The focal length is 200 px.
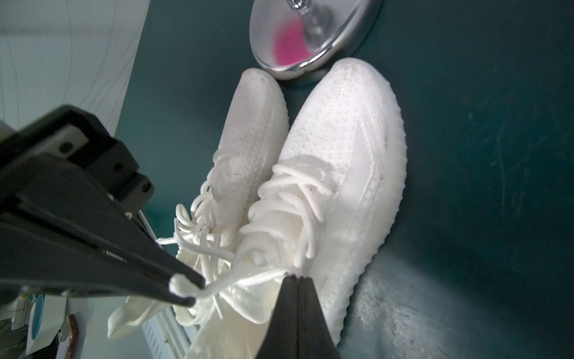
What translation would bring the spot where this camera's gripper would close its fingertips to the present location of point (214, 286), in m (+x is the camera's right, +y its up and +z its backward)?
(-0.042, -0.005, -0.014)

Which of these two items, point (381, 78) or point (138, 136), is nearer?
point (381, 78)

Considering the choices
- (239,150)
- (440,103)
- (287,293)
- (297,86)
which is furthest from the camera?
(297,86)

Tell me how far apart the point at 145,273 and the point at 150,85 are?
480mm

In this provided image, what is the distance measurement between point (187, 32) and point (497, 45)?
0.441 metres

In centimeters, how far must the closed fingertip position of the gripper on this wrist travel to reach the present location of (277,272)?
2.2

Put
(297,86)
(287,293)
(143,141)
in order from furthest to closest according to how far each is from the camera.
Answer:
(143,141)
(297,86)
(287,293)

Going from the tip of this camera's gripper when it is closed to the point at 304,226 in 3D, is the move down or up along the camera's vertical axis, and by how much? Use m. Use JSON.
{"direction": "up", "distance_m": 0.022}

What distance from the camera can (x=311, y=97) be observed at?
164 mm

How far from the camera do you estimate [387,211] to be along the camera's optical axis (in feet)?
0.459

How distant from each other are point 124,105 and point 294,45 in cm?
54.9

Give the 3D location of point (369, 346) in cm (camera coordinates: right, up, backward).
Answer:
(6.0, -12.2, -15.4)

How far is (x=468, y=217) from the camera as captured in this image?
0.132m

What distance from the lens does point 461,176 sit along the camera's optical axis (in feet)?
0.447

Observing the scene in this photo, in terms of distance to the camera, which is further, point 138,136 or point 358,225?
point 138,136

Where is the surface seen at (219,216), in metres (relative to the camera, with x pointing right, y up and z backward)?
(-0.061, -0.032, -0.170)

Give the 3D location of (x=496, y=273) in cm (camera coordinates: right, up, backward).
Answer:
(12.4, -5.5, -12.2)

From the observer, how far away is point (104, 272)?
0.088 m

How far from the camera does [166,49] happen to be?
418mm

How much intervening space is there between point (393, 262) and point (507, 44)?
15.7cm

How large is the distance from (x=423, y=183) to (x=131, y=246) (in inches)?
7.12

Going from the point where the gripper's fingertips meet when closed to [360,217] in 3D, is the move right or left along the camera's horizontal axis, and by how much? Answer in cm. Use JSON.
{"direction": "right", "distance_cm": 4.5}

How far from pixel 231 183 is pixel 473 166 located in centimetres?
18.0

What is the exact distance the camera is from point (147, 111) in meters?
0.437

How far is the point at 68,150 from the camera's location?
3.91 inches

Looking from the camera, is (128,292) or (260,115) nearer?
(128,292)

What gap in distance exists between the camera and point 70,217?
3.26 inches
